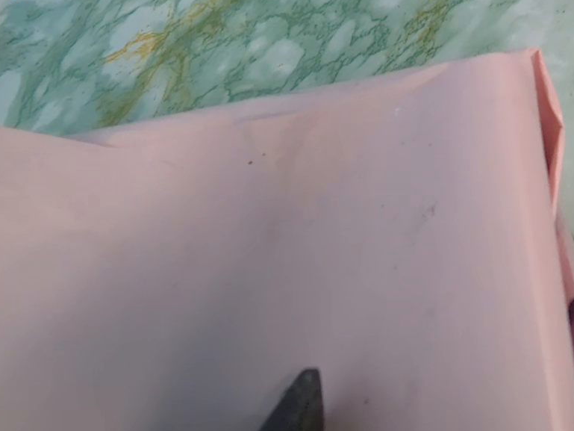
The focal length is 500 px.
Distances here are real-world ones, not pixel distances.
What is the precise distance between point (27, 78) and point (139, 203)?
0.754ft

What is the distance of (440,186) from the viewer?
3.79 inches

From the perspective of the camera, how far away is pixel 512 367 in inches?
3.15

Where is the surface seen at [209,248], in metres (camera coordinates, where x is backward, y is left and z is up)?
(-0.134, 0.016, -0.006)

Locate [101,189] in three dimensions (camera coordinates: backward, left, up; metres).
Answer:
(-0.153, 0.046, 0.008)

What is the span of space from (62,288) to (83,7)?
249mm

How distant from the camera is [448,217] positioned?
0.093 metres

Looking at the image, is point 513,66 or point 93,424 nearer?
point 513,66

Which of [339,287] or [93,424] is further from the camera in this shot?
[93,424]

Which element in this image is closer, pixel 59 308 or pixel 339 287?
pixel 339 287

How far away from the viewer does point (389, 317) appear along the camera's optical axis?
0.097 metres

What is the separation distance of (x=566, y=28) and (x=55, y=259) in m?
0.181

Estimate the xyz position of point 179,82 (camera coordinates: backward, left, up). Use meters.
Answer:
(-0.275, 0.052, 0.065)

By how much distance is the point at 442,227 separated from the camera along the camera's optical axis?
94 mm

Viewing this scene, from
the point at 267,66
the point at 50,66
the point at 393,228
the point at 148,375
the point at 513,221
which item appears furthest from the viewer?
the point at 50,66

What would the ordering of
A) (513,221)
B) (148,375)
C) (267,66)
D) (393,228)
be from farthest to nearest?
(267,66)
(148,375)
(393,228)
(513,221)

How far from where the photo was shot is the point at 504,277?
0.083m

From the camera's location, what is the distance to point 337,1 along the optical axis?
0.240 m

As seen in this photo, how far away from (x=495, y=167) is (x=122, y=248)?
0.098 m

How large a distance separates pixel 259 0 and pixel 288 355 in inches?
8.14

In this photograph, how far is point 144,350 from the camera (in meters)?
0.133

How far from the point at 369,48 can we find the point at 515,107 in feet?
0.465

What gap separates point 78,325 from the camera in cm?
14.1
